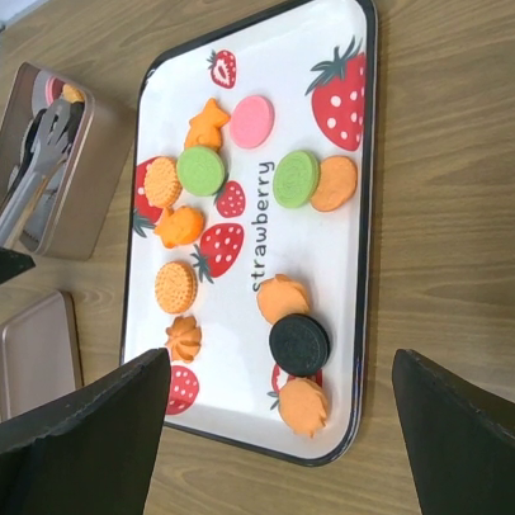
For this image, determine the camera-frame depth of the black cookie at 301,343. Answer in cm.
35.3

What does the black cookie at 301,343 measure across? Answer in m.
0.046

